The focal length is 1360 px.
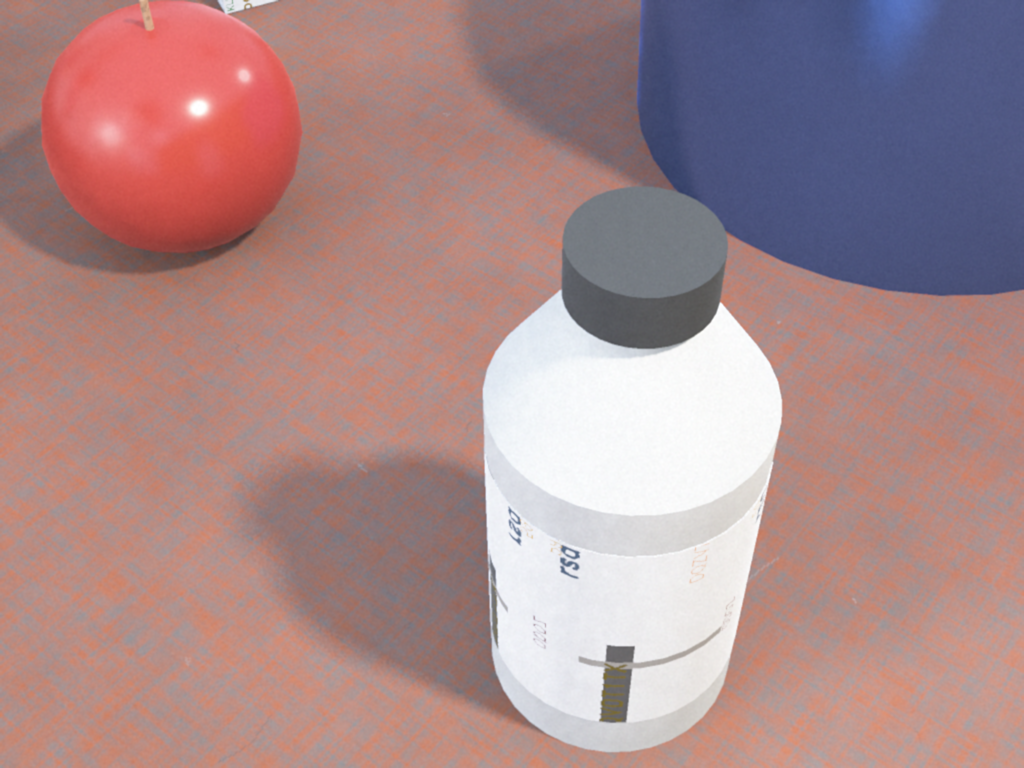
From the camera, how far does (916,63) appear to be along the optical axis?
14.66 inches

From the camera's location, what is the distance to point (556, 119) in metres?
0.497

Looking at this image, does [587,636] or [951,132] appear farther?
[951,132]

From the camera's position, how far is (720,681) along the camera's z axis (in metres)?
0.335

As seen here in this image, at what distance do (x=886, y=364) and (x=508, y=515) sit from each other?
180mm

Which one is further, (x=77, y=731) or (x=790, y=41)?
(x=790, y=41)

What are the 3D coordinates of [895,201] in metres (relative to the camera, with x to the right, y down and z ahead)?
(0.115, -0.055, 0.409)

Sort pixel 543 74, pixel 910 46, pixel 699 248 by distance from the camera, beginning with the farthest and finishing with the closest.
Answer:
pixel 543 74
pixel 910 46
pixel 699 248

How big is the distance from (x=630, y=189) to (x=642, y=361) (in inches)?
1.31

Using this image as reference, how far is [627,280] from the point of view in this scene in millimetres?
240

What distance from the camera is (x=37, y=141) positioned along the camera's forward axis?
0.491 meters

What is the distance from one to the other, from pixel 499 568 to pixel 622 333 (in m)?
0.080

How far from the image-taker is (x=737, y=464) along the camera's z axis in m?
0.262

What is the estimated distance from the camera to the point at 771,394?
0.273m

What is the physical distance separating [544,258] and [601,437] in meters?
0.199

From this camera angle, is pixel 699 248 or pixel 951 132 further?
pixel 951 132

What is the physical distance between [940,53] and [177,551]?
24.8cm

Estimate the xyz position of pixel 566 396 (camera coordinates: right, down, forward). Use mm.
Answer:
(10, 2, 257)

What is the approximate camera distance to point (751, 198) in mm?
437

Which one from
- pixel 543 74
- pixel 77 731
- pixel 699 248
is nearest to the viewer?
pixel 699 248

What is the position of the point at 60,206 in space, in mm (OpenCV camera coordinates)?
(-155, -61, 467)

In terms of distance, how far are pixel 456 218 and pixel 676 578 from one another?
0.704 ft

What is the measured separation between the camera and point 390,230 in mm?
458
